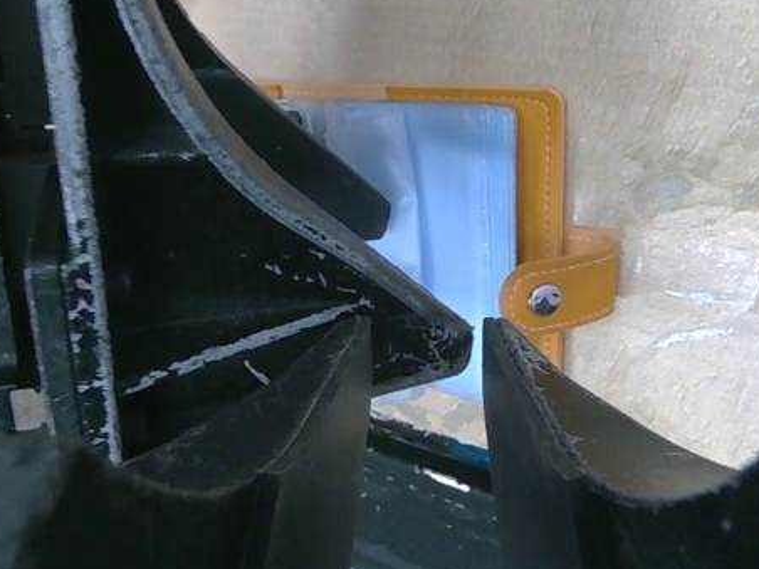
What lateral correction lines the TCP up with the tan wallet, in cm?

With respect to the gripper tips, the lateral displacement of the tan wallet is 4.4 centimeters right.

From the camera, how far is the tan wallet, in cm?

The tan wallet sits 20.0 centimeters from the camera.

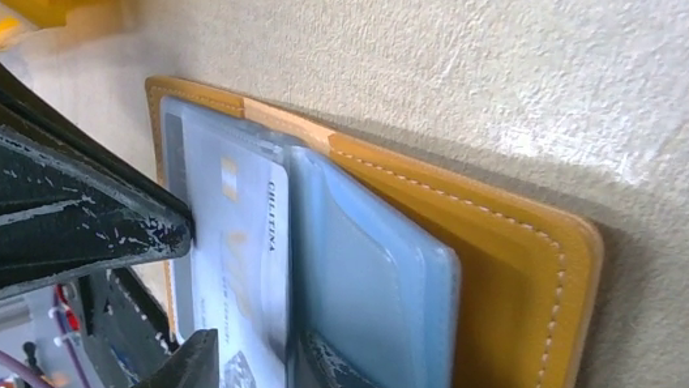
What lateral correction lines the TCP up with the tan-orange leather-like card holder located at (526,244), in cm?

With respect to the gripper tips, the lateral displacement of the tan-orange leather-like card holder is 4.2 centimeters right.

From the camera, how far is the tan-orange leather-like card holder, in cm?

The tan-orange leather-like card holder sits 8.5 centimeters from the camera.

